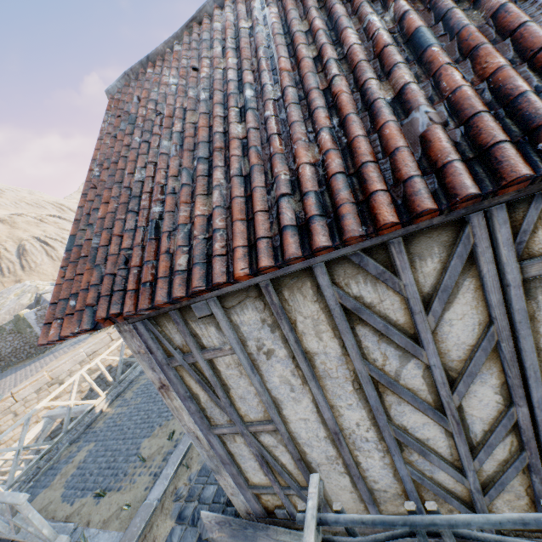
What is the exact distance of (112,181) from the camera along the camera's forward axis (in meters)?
3.37

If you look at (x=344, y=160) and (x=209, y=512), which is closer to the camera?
(x=344, y=160)

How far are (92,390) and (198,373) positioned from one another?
53.1ft

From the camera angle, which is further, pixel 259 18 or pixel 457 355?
pixel 259 18

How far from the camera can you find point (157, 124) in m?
3.32

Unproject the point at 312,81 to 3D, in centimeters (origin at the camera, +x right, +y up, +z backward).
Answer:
(32, 147, -211)

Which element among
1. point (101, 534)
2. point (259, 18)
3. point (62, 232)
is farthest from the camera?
point (62, 232)

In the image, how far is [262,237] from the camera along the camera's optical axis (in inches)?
70.6

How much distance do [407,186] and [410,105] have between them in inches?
22.7

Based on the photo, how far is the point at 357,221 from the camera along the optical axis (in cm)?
152

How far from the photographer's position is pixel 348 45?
206 centimetres

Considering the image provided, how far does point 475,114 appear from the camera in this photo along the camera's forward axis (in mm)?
1381

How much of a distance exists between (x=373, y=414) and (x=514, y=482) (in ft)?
3.60

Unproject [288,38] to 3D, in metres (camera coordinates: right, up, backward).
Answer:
(0.16, 2.21, -2.60)

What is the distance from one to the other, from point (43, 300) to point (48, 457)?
65.8 ft

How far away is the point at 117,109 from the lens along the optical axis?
433 cm

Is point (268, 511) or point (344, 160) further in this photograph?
point (268, 511)

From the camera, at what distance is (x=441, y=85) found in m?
1.57

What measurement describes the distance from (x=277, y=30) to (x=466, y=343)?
3.20 metres

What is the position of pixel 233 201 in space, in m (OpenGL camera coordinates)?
(-0.28, 0.53, -2.06)

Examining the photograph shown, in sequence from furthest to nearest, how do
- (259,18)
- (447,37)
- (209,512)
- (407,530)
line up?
(209,512), (259,18), (407,530), (447,37)

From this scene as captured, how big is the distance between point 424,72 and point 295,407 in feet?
8.55

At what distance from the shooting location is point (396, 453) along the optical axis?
7.19ft
